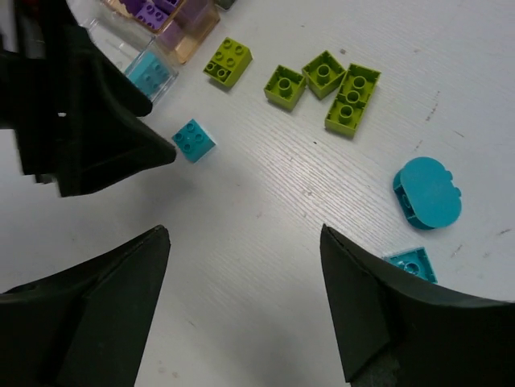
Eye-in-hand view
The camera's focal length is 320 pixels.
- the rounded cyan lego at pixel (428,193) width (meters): 0.05
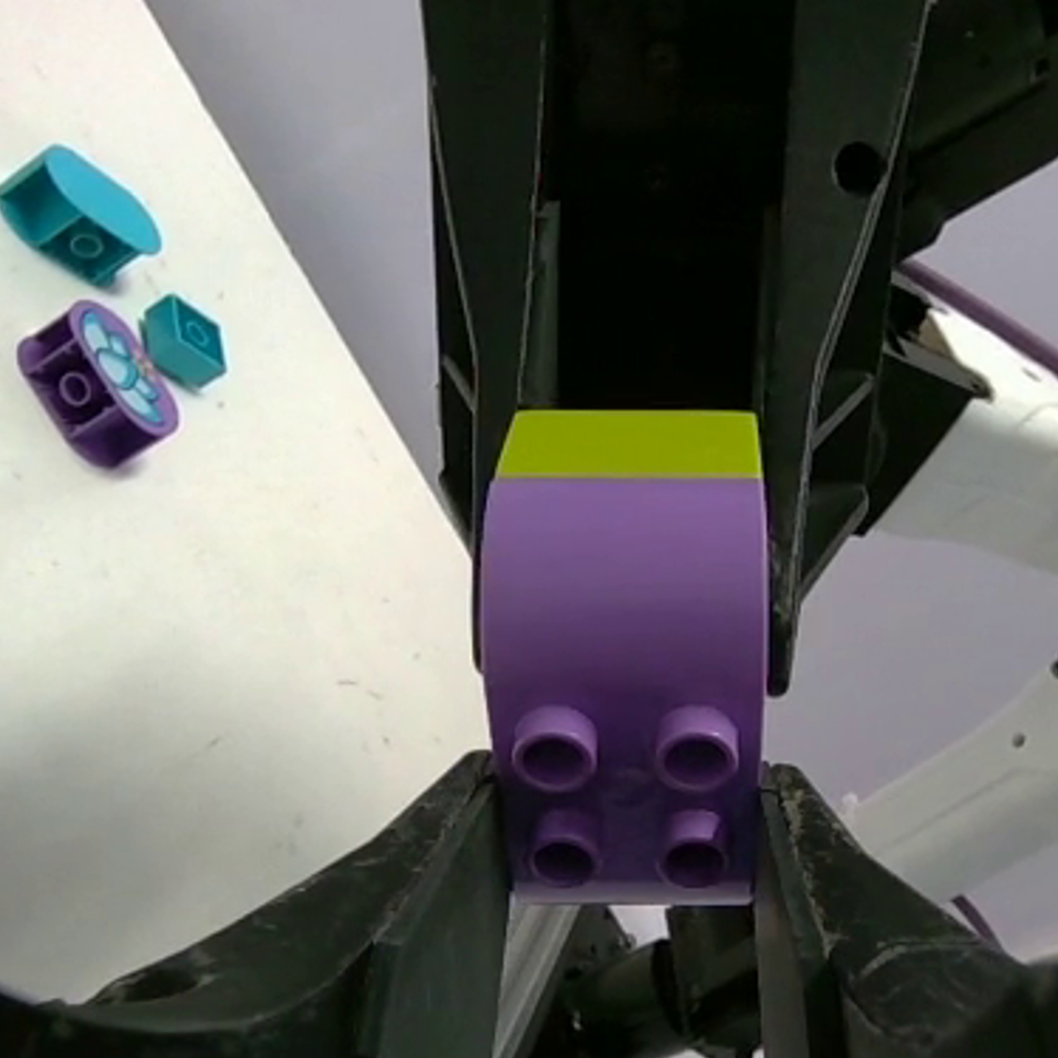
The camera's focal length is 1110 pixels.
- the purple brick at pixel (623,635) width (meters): 0.03
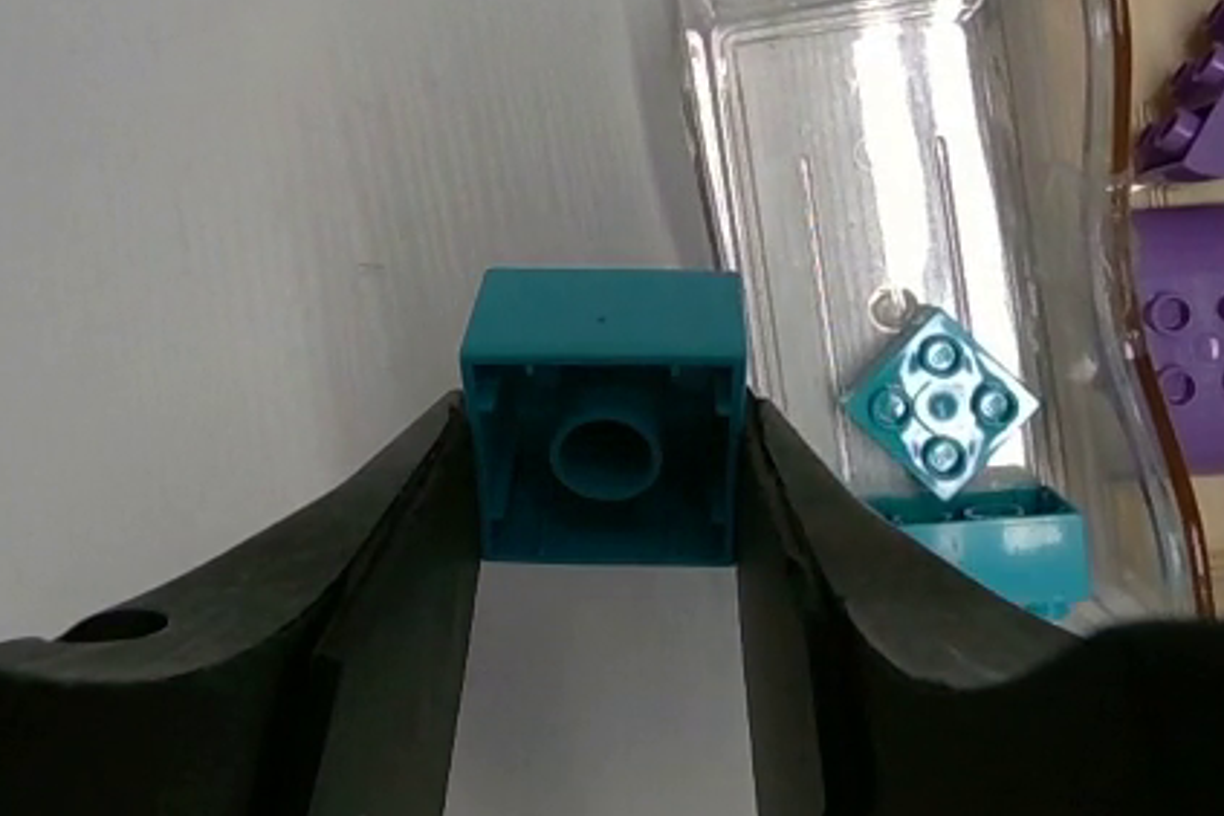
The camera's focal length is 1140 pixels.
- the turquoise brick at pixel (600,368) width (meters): 0.03
